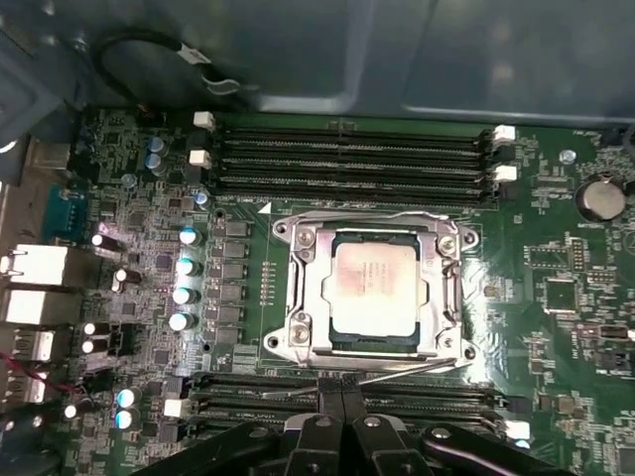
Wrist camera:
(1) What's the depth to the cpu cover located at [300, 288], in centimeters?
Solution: About 18.8cm from the camera.
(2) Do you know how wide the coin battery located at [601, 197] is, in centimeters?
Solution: Just about 2.3cm.
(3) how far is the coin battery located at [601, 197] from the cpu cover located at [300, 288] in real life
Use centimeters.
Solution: Roughly 15.6cm.
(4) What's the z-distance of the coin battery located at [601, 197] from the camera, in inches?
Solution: 7.6in, roughly.
